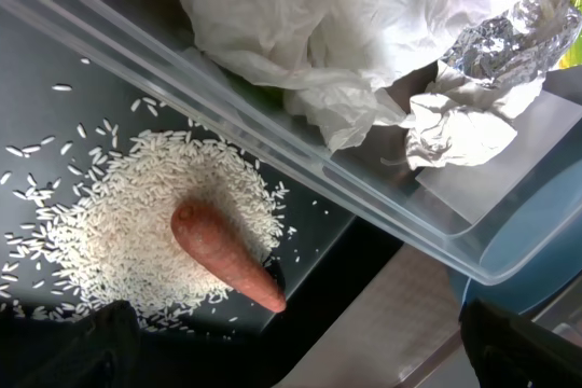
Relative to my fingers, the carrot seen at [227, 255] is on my left.
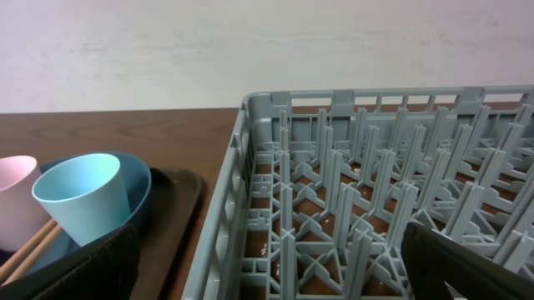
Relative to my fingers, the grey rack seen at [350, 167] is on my right.
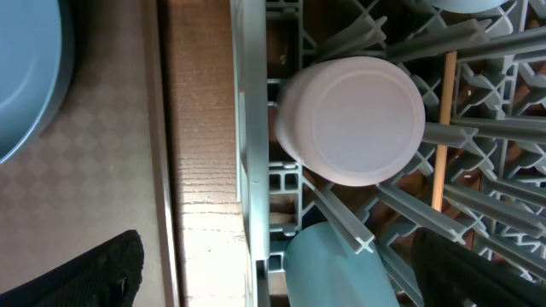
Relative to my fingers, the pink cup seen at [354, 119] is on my right.
